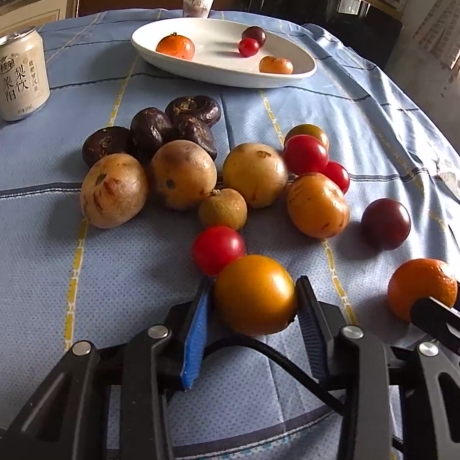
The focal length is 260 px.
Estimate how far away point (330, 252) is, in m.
0.168
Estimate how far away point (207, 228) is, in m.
0.139
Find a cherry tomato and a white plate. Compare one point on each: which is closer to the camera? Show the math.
Cherry tomato: at (219, 245), depth ~ 13.0 cm
White plate: at (231, 70), depth ~ 22.1 cm
Compare the depths: 13.0 < 22.1
Answer: cherry tomato
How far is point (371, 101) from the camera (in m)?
0.341
